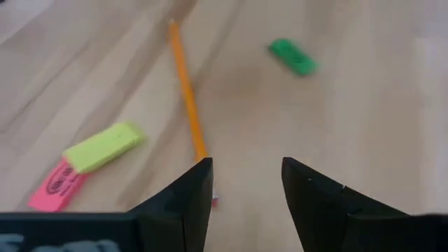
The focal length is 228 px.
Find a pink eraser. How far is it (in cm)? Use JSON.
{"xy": [57, 185], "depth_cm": 15.2}
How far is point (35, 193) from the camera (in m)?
0.153
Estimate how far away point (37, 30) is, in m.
0.227
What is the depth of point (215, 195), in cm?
15.8
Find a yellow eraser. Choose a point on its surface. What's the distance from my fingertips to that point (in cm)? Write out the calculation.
Where the fingertips would meet: pixel (247, 165), depth ≈ 10.9 cm
Yellow eraser: pixel (105, 146), depth ≈ 15.9 cm
Forward = object depth - fingertip depth = 15.9 - 10.9 = 5.0 cm
Right of the fingertips ≈ -9.5 cm
Down from the fingertips ≈ -0.4 cm
Total distance = sqrt(forward^2 + right^2 + down^2) = sqrt(5.0^2 + (-9.5)^2 + (-0.4)^2) = 10.7 cm
